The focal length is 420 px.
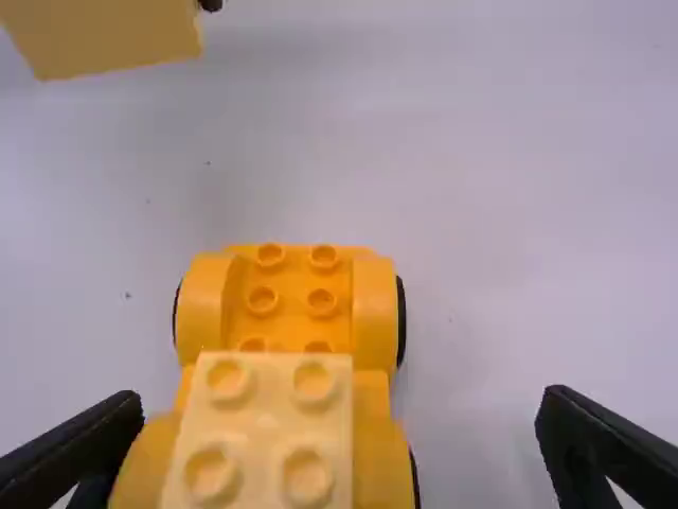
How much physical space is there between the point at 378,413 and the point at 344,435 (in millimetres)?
13

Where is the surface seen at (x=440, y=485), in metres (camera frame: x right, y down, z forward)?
(0.025, 0.057, 0.104)

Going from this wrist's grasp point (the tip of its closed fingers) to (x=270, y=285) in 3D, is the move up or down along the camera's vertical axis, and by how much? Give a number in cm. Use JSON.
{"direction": "up", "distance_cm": 2.8}

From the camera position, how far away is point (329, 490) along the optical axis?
0.066 metres

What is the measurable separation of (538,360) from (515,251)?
0.149 feet

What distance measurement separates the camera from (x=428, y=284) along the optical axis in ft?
0.479

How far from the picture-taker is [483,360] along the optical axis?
0.127m

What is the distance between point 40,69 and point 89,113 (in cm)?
16.7

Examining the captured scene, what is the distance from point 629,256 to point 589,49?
198mm

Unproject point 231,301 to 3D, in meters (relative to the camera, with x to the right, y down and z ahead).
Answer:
(-0.028, 0.011, 0.107)

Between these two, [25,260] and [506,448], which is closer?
[506,448]

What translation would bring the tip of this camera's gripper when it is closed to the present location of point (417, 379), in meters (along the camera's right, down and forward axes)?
(0.022, 0.001, 0.028)

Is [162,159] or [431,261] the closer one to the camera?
[431,261]

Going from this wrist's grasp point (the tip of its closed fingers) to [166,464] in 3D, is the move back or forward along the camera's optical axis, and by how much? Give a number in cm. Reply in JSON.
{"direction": "back", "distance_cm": 2.3}

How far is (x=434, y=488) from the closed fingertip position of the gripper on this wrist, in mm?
34

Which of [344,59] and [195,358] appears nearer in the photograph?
[195,358]

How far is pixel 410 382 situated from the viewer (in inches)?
4.81

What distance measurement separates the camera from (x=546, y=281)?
5.81 inches

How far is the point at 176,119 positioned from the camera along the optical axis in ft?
0.704

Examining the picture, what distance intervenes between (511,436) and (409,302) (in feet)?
0.163

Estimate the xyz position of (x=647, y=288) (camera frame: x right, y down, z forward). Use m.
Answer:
(0.109, 0.011, 0.146)

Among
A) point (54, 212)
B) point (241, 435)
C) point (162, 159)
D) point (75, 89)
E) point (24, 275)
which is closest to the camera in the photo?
point (241, 435)

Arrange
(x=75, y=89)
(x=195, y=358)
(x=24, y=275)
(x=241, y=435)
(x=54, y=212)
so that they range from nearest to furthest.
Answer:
(x=241, y=435) < (x=195, y=358) < (x=24, y=275) < (x=54, y=212) < (x=75, y=89)

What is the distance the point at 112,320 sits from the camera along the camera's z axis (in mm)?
134

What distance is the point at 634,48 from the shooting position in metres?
0.283

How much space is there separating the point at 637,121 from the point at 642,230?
9.1 centimetres

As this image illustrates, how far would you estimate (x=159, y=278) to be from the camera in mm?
146
